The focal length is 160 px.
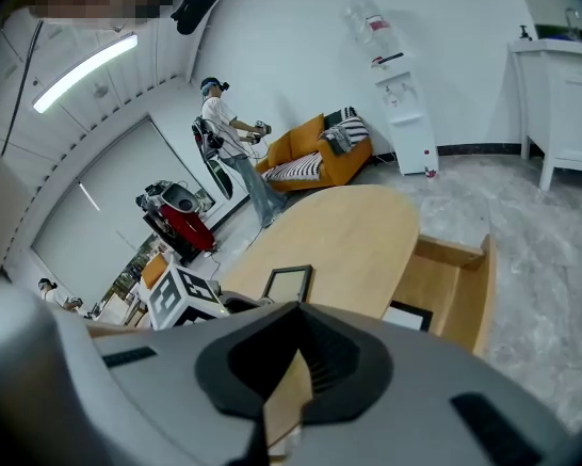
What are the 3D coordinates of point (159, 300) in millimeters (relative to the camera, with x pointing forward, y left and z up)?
(154, 154, -78)

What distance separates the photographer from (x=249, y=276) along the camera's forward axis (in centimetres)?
44.9

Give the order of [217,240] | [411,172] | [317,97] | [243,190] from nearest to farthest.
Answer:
[411,172] < [317,97] < [217,240] < [243,190]

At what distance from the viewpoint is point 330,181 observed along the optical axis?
1.212 meters

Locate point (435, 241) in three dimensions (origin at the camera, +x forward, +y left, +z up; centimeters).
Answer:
(26.1, -29.5, -2.0)

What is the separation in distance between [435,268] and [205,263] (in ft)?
7.508

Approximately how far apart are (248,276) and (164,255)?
8.836ft

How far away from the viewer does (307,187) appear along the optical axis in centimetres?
145.8

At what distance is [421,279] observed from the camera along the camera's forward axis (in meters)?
0.283

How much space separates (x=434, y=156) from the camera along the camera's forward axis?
30.97 inches

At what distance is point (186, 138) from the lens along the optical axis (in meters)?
2.380

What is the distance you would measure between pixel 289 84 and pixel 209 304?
201.3 cm

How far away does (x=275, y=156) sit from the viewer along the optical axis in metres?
1.958

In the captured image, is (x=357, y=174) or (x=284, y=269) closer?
(x=284, y=269)

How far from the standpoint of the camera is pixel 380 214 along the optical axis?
1.134 ft

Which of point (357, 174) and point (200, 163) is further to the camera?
point (200, 163)

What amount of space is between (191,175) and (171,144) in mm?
670

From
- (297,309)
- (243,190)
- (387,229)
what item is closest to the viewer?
(297,309)

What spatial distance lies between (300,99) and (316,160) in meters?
0.834

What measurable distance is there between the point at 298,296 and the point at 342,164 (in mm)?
1098

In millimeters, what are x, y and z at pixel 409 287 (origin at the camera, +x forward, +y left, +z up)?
(288, -254, -120)

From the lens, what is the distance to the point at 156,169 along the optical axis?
7.562 ft

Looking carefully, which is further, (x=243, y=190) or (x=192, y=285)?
(x=243, y=190)
